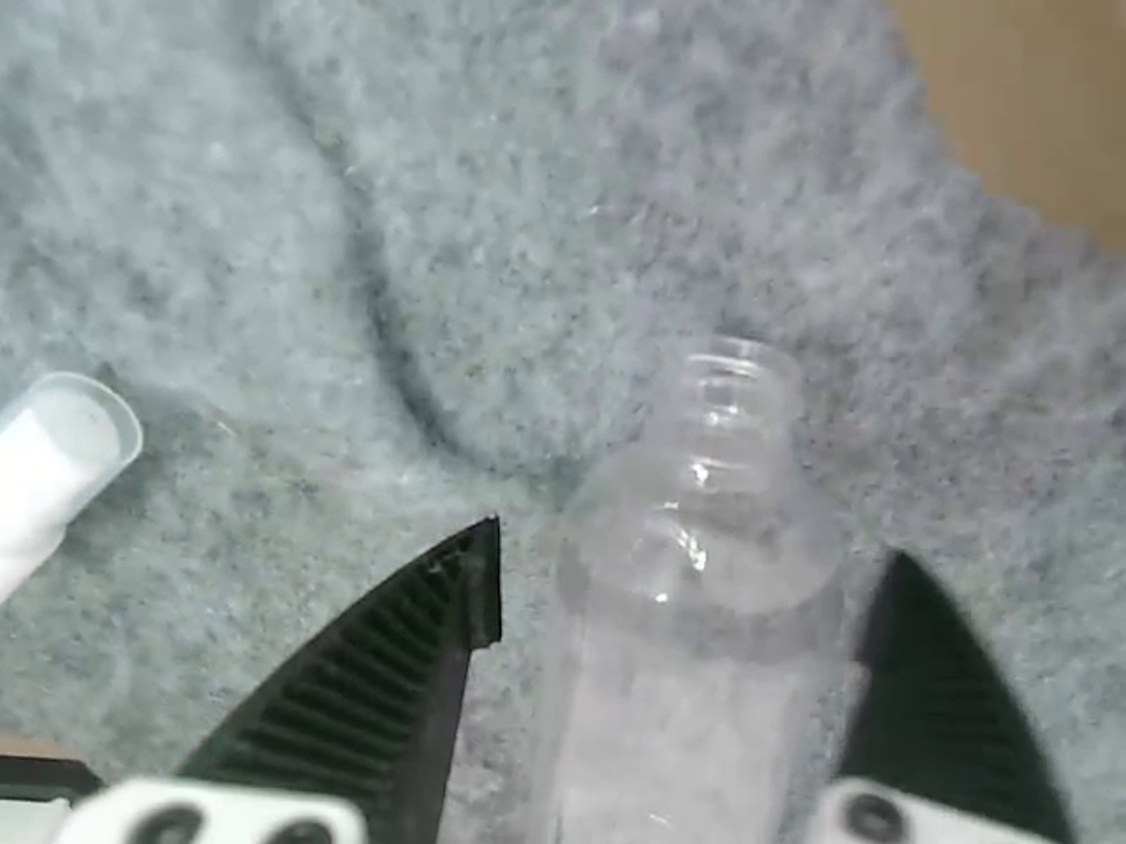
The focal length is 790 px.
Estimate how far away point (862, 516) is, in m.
0.138
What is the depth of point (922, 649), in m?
0.102
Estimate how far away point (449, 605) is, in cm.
10.7
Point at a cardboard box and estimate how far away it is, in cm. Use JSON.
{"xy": [1026, 74], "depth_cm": 11.0}
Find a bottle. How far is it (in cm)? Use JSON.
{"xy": [697, 607], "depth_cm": 13.7}
